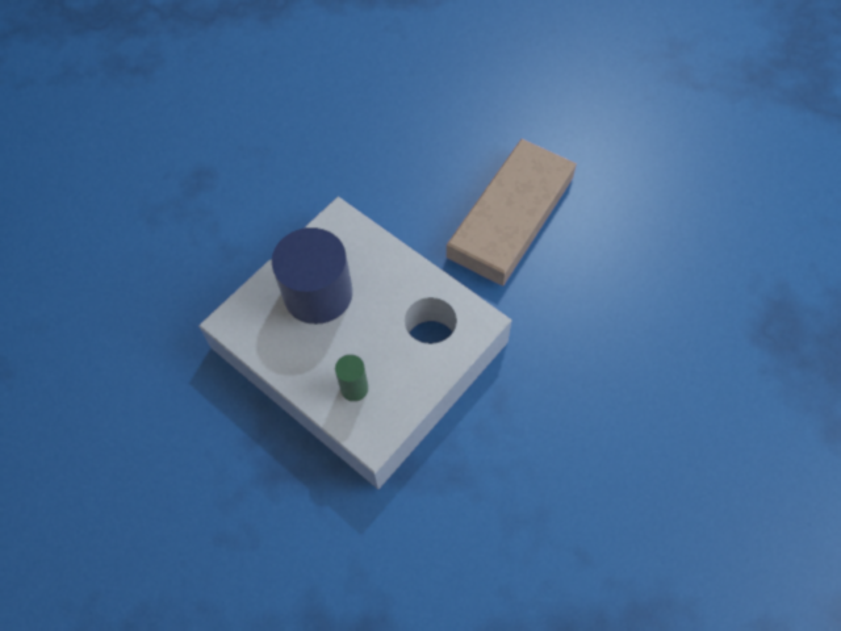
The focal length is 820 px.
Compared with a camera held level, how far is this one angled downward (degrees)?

62 deg

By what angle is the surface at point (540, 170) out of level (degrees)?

0 deg

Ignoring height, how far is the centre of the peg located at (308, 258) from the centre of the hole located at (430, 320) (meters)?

0.038 metres

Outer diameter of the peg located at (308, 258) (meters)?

0.023 metres

